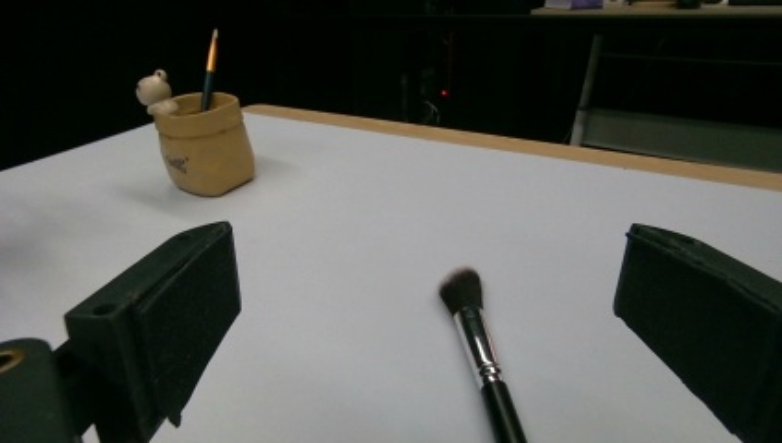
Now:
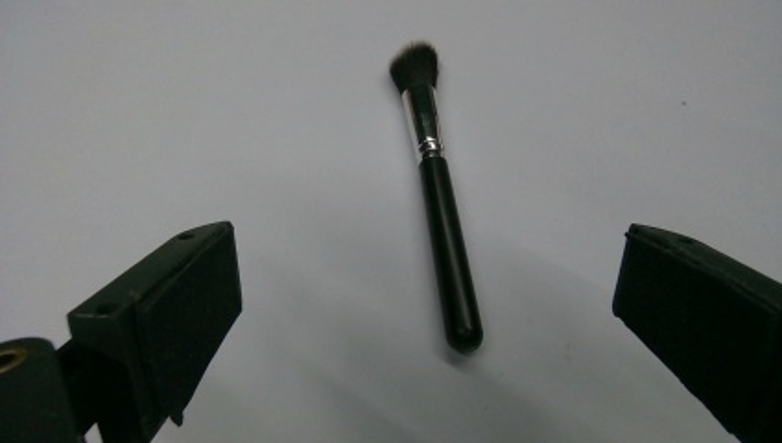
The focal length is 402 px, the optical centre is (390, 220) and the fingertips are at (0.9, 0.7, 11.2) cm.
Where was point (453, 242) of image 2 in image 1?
out of view
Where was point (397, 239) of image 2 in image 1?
out of view
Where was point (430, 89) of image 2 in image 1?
[479, 311]
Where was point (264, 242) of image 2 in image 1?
out of view
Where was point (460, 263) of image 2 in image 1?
out of view
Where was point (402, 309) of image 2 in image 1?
out of view
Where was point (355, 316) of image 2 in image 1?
out of view
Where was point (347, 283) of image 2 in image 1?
out of view
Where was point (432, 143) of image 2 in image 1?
[490, 367]
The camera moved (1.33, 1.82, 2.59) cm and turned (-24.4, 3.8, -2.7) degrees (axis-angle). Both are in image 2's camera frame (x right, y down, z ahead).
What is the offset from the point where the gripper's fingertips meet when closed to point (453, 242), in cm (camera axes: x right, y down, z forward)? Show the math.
Same point in image 1: out of view, so can't triangulate
Depth by eye ≈ 13.8 cm
Right of the camera = (x - centre x) · depth / focal length = (453 - 390) · 13.8 / 402 = 2.2 cm
Down from the camera = (y - centre y) · depth / focal length = (242 - 220) · 13.8 / 402 = 0.8 cm
Offset = (right, down, depth) - fingertips = (2.2, 0.8, 13.8) - (0.9, 0.7, 11.2) = (1.3, 0.1, 2.6) cm
Between the fingers? no
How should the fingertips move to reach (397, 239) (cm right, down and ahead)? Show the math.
Same point in image 1: out of view, so can't triangulate
Depth by eye ≈ 15.0 cm
Right of the camera = (x - centre x) · depth / focal length = (397 - 390) · 15.0 / 402 = 0.3 cm
Down from the camera = (y - centre y) · depth / focal length = (239 - 220) · 15.0 / 402 = 0.7 cm
Offset = (right, down, depth) - fingertips = (0.3, 0.7, 15.0) - (0.9, 0.7, 11.2) = (-0.6, 0.0, 3.8) cm
Between the fingers? no
